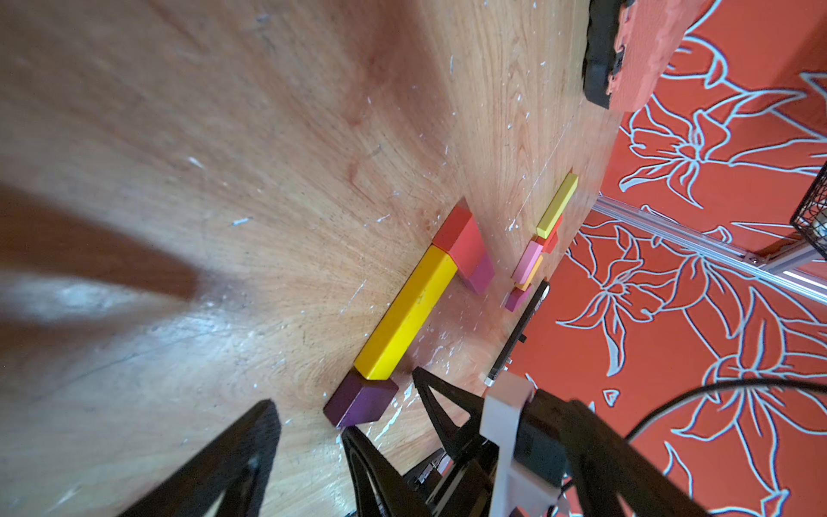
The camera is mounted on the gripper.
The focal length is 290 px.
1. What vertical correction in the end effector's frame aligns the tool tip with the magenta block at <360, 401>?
down 7.6 centimeters
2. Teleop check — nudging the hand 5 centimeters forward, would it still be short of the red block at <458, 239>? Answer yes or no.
yes
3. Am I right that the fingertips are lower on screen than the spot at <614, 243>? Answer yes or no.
yes
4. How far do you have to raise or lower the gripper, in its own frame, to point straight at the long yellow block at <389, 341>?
down 4.4 centimeters
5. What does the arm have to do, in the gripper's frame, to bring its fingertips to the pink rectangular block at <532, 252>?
right 16.3 centimeters, down 10.1 centimeters, forward 30.4 centimeters
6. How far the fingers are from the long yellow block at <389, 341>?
roughly 9.2 centimeters
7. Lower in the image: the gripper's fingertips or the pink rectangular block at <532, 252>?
the gripper's fingertips
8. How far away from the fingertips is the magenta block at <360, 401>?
roughly 10.5 centimeters
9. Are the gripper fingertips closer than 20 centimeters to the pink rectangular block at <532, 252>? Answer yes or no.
no
